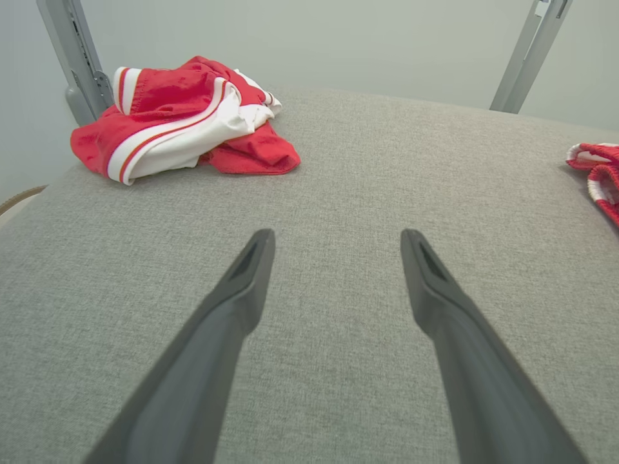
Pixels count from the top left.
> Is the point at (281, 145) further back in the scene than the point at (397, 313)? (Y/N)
Y
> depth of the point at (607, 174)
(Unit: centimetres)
26.0 centimetres
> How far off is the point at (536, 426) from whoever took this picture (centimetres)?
5.0 centimetres
